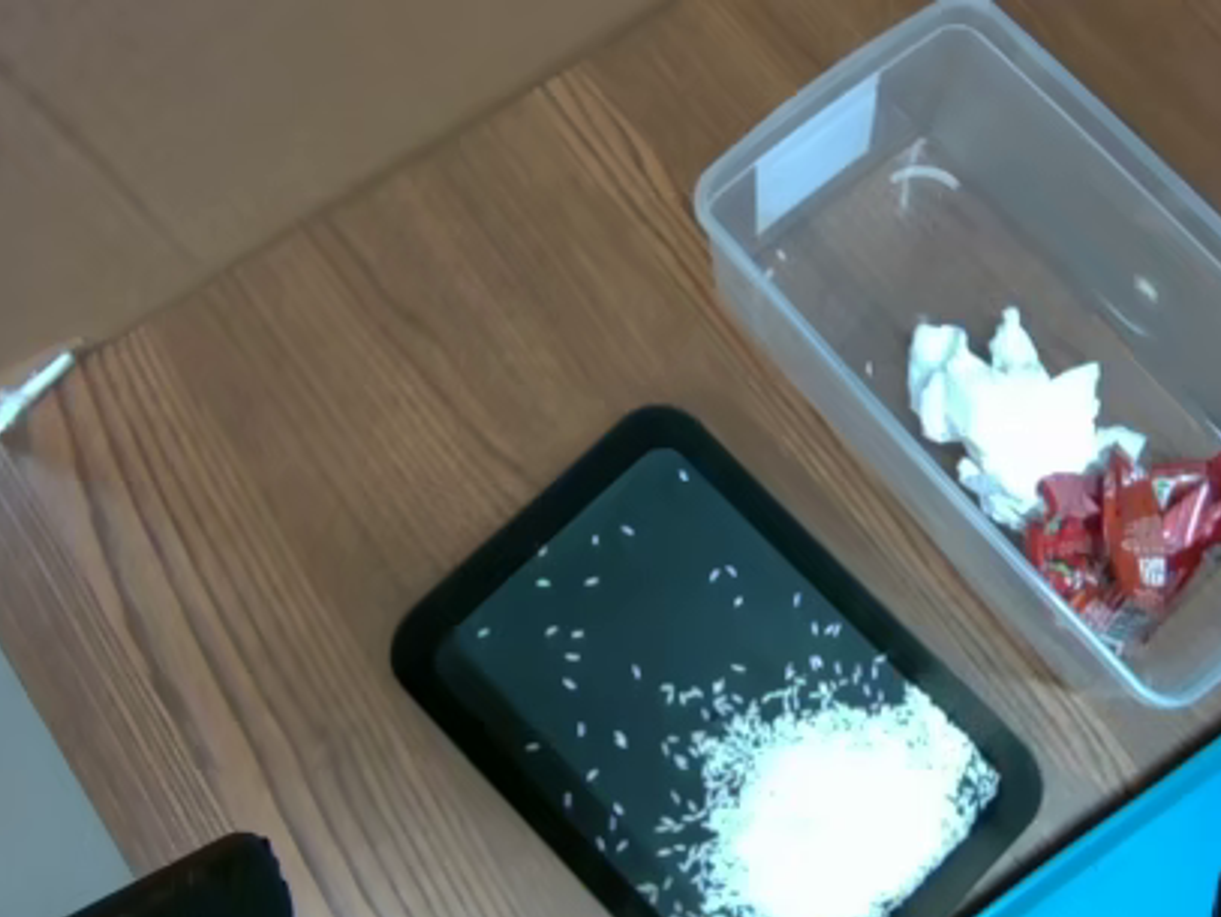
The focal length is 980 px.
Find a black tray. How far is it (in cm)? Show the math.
Location: (711, 602)
Endpoints: (576, 871), (861, 586)
Span in the image = sqrt((861 - 576)^2 + (871 - 586)^2) = 403 px
Real span: about 19.7 cm
Depth = focal length * real span / span in the image = 980 * 19.7 / 403 = 47.9 cm
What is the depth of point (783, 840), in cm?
47.3
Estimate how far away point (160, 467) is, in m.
0.51
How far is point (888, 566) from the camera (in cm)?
50.7
